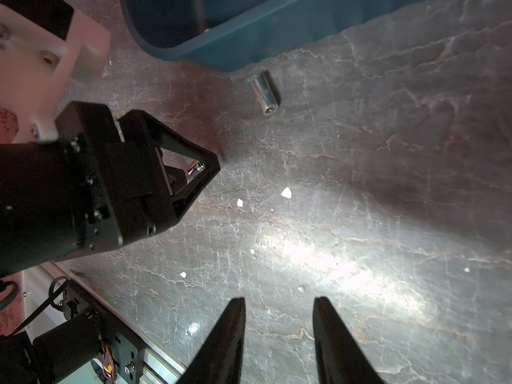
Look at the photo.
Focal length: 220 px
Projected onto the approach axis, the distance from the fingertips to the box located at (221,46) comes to 3.4 in.
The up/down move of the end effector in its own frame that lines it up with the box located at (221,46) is 4.0 in up.
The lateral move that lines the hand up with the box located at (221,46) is 1.3 in to the left.
